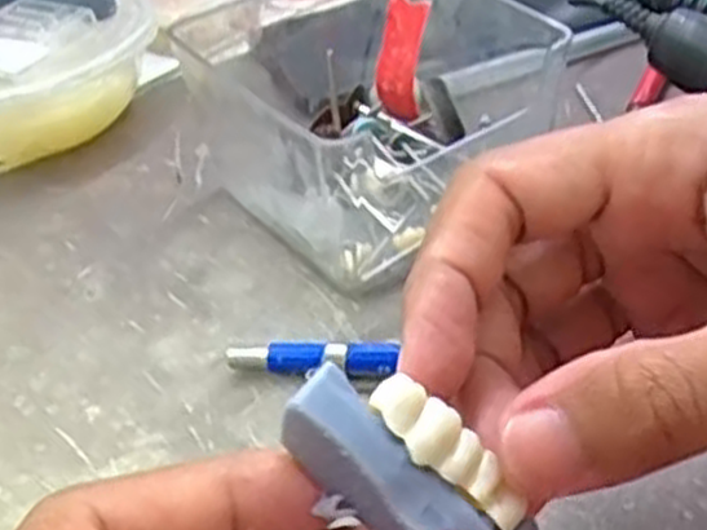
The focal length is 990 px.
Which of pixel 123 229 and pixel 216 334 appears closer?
pixel 216 334

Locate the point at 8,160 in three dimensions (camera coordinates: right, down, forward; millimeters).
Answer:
(-124, -38, 371)

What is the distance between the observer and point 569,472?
0.529 ft

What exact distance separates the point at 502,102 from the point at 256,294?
0.14 m

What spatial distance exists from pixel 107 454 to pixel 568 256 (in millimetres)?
138

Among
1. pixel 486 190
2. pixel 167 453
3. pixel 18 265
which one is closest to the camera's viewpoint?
pixel 486 190

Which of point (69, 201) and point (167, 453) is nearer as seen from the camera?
point (167, 453)

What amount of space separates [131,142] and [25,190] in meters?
0.04

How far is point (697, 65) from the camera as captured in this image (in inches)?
13.21

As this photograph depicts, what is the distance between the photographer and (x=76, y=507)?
145 millimetres

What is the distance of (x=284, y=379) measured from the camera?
0.28 meters

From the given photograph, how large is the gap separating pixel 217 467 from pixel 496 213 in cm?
6.5

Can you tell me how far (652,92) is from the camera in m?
0.35

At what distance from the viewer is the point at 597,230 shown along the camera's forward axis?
0.636 ft

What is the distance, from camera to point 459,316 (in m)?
0.17

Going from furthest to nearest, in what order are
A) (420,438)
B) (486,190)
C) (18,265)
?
1. (18,265)
2. (486,190)
3. (420,438)

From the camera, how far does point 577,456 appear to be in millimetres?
161

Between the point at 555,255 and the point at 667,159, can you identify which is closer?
the point at 667,159

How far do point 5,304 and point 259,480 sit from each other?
0.610 feet

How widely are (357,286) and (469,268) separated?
0.13 meters

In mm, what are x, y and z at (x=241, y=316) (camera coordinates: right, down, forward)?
(-33, 15, 306)

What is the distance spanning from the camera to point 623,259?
197mm

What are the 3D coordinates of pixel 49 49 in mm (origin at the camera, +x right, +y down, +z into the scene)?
(-106, -76, 355)
